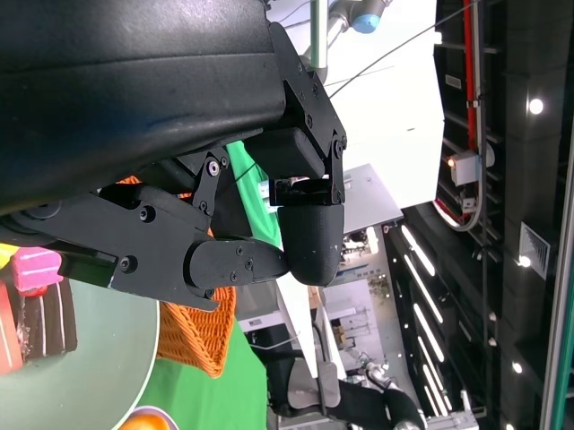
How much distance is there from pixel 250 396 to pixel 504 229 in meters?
4.430

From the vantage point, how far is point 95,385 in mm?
272

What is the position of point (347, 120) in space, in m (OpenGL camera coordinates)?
(0.311, 0.547, -2.007)

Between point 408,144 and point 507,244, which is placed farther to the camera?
point 507,244

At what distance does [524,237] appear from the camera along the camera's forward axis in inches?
151.51

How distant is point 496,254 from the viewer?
189.31 inches

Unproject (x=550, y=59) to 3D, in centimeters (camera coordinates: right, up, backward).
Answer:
(226.6, 138.0, -304.7)

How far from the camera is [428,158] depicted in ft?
7.585

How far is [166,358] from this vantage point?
452 mm

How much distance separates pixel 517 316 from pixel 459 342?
1700 mm

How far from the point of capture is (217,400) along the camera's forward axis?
0.594 metres

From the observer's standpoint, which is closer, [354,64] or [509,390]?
[354,64]

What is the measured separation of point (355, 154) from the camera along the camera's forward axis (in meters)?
2.187

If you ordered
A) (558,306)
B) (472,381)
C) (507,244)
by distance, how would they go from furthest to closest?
(472,381)
(507,244)
(558,306)

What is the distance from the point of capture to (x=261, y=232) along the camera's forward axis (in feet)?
3.554

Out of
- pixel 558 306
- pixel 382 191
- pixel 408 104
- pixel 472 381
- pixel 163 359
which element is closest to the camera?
pixel 163 359

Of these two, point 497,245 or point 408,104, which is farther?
point 497,245

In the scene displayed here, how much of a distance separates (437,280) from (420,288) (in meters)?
0.307

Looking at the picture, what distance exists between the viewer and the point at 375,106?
1976 millimetres

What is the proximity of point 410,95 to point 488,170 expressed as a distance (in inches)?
123.32

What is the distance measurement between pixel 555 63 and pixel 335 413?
3.417m

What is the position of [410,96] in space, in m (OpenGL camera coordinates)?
(0.664, 0.679, -1.977)

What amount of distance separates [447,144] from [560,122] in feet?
5.886
